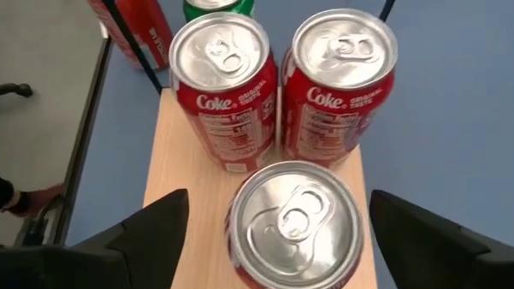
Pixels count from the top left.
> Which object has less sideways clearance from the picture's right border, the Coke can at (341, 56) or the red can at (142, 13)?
the Coke can
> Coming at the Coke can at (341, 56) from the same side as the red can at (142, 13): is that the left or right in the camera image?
left
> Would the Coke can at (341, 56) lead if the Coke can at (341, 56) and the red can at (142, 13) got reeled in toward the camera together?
yes
